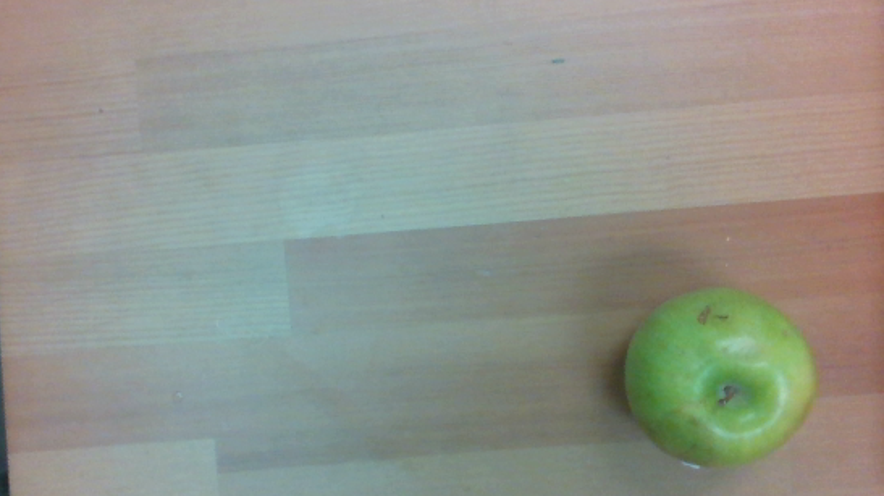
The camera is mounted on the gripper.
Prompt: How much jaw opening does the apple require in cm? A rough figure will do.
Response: 6

